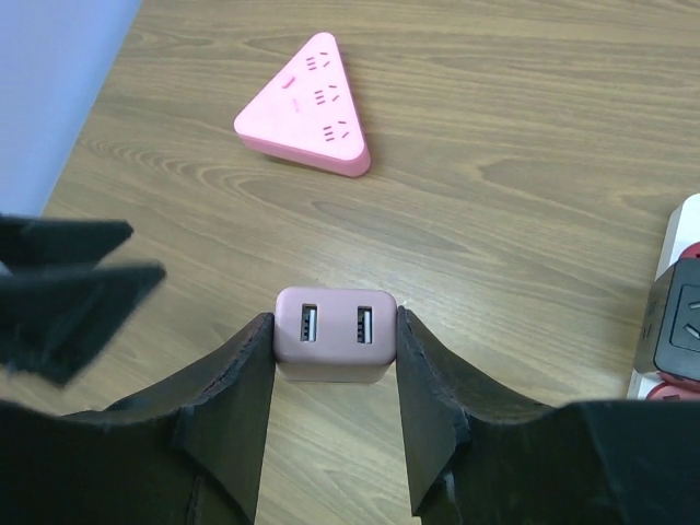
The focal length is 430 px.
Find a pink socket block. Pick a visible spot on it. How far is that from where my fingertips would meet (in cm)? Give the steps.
Where the fingertips would meet: pixel (336, 321), depth ≈ 14.9 cm
Pink socket block: pixel (302, 119), depth ≈ 39.7 cm
Forward = object depth - fingertip depth = 39.7 - 14.9 = 24.8 cm
Right of the fingertips ≈ -4.0 cm
Down from the fingertips ≈ -15.3 cm
Distance = √(forward² + right² + down²) = √(24.8² + (-4.0)² + (-15.3)²) = 29.4 cm
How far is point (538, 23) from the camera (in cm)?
37.1
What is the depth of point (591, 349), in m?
0.30
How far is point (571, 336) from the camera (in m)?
0.31
